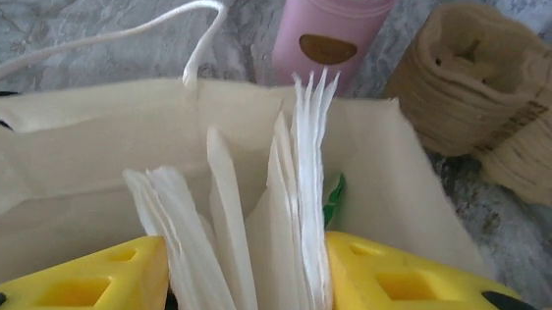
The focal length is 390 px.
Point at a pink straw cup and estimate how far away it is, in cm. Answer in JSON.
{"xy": [331, 33], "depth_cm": 36.5}
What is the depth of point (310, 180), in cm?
9.6
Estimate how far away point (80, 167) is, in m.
0.14
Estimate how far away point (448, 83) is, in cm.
32.1
